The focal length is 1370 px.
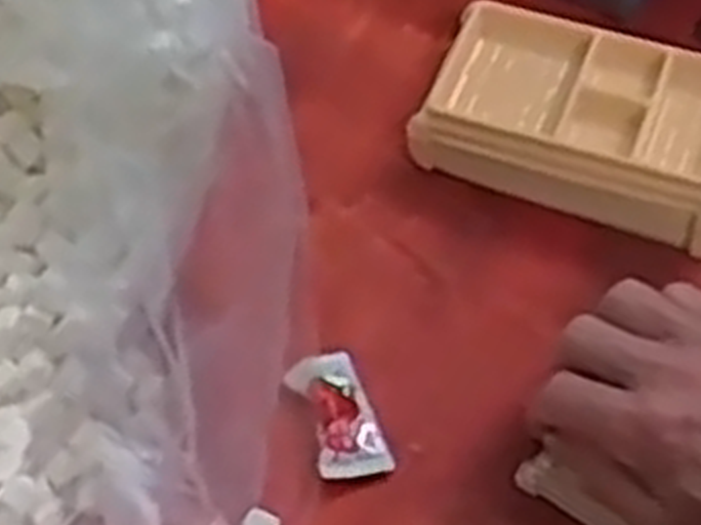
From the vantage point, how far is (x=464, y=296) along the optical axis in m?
0.58

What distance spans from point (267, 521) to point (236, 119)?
15.4 cm

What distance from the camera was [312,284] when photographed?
581 mm

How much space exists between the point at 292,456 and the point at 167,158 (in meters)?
0.13

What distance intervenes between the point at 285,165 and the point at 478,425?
5.12 inches

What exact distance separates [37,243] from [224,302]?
0.278 ft

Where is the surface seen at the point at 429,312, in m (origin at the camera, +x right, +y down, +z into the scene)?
(0.033, 0.021, 0.579)

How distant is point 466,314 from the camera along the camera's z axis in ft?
1.90

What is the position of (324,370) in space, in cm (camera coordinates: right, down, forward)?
(-1.0, 4.4, 56.0)

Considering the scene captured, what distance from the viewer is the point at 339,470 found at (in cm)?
53.1

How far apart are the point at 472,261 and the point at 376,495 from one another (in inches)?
4.50

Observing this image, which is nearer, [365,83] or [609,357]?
[609,357]

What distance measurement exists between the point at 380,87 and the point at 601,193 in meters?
0.12

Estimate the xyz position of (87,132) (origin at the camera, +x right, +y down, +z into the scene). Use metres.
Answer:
(-0.107, -0.053, 0.569)

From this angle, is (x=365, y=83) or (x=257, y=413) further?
(x=365, y=83)

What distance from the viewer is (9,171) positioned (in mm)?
592

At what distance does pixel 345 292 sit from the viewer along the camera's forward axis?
22.94 inches

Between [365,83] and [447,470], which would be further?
[365,83]

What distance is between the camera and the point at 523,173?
59.3 centimetres

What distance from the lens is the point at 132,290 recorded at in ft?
1.74

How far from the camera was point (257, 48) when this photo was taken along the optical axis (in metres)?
0.53
